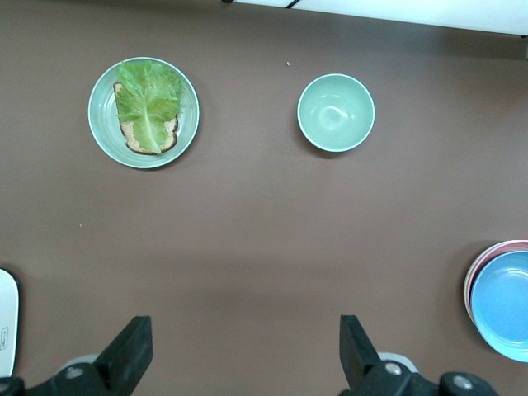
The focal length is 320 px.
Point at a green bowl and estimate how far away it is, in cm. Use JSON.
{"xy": [336, 103], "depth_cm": 57.9}
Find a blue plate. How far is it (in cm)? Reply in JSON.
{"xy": [499, 294], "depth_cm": 59.7}
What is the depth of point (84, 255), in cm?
60.0
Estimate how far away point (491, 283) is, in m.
0.596
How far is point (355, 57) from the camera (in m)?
0.598
